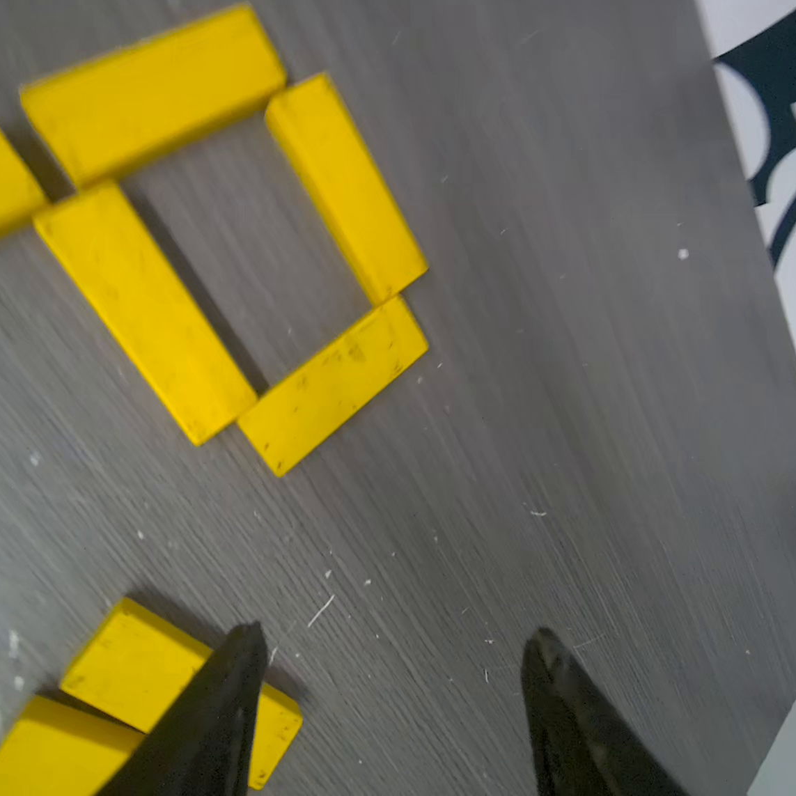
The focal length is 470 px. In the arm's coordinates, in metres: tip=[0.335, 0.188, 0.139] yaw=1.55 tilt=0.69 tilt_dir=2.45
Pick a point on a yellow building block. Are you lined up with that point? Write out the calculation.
Yellow building block: at (308, 118)
Spot straight below the gripper: (288, 517)
Offset right in the image ~ 0.001 m
Offset up in the image ~ 0.160 m
Image right, in the arm's axes = (cos(yaw), sin(yaw)) = (cos(1.55), sin(1.55)) = (0.021, 1.000)
Image up, in the arm's axes = (-sin(yaw), cos(yaw)) = (-1.000, 0.021)
Move = offset right * image right + offset up * image up = 0.001 * (0.021, 1.000) + 0.160 * (-1.000, 0.021) = (-0.160, 0.004) m
Goal = tip + move = (0.335, 0.188) + (-0.160, 0.004) = (0.175, 0.192) m
Distance to move = sqrt((-0.160)**2 + 0.004**2) = 0.160 m
Lined up (within 0.02 m)? 0.160 >= 0.02, so no
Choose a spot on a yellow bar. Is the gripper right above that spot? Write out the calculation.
Yellow bar: at (127, 106)
Spot straight below the gripper: (288, 517)
Offset right in the image ~ -0.065 m
Offset up in the image ~ 0.147 m
Image right, in the arm's axes = (cos(yaw), sin(yaw)) = (cos(1.55), sin(1.55)) = (0.021, 1.000)
Image up, in the arm's axes = (-sin(yaw), cos(yaw)) = (-1.000, 0.021)
Move = offset right * image right + offset up * image up = -0.065 * (0.021, 1.000) + 0.147 * (-1.000, 0.021) = (-0.148, -0.062) m
Goal = tip + move = (0.335, 0.188) + (-0.148, -0.062) = (0.187, 0.126) m
Distance to move = sqrt((-0.148)**2 + (-0.062)**2) = 0.160 m
Lined up (within 0.02 m)? 0.160 >= 0.02, so no
